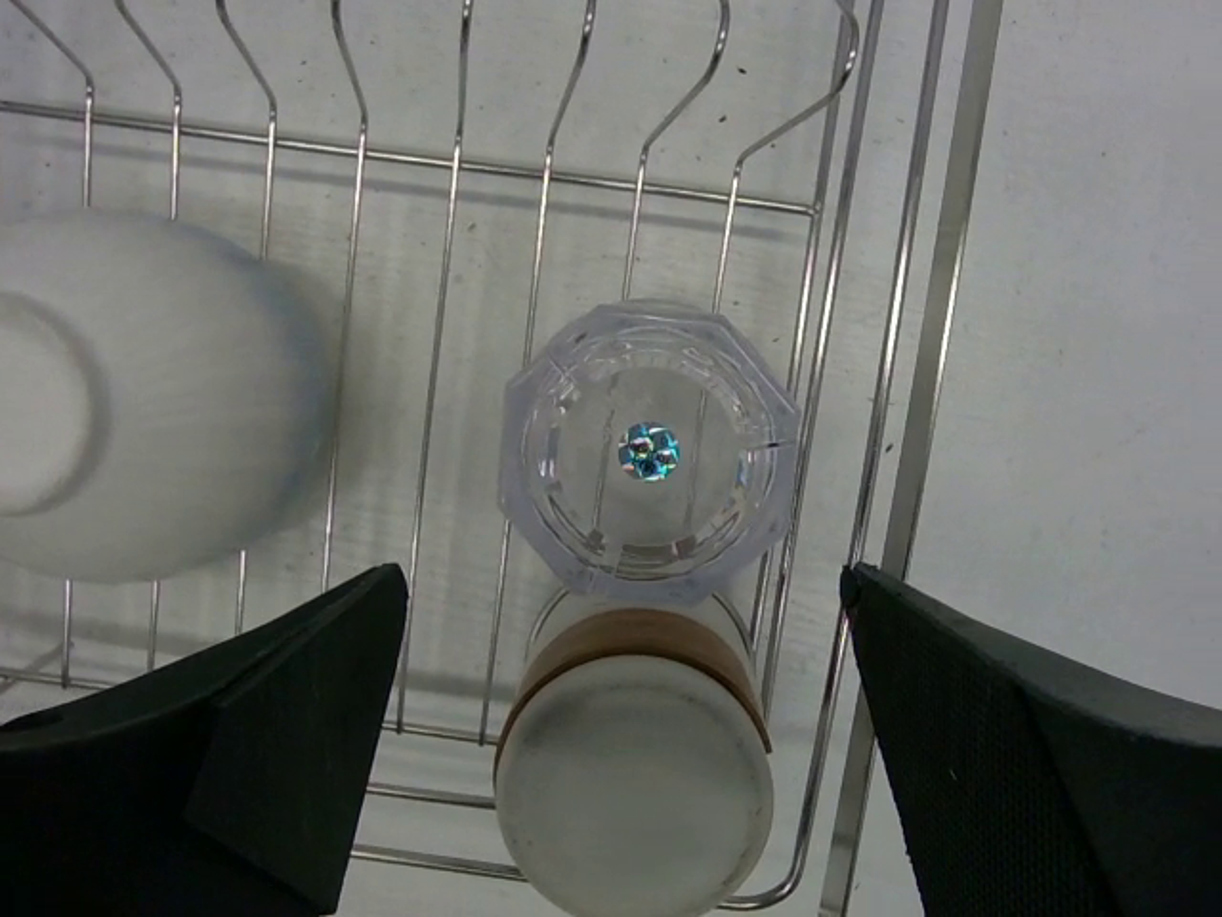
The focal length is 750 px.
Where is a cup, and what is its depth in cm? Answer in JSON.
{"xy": [634, 778], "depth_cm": 16.8}
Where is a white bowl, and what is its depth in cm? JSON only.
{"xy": [163, 373], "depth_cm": 19.4}
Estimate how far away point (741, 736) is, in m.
0.170
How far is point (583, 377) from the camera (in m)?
0.158
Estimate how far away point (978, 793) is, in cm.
9.1
